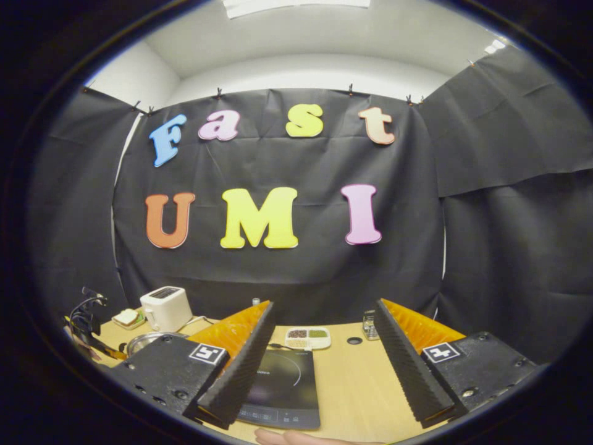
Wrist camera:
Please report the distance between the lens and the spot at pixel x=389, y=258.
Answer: 84 centimetres.
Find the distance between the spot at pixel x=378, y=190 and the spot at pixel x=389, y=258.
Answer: 37 centimetres.
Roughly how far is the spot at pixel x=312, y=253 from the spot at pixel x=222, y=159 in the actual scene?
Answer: 71 centimetres.
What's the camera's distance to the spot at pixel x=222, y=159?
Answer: 95 centimetres.
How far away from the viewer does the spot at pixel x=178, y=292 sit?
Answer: 67 centimetres.
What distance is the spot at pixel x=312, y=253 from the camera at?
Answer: 87 centimetres.
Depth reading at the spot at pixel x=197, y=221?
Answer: 90 centimetres.
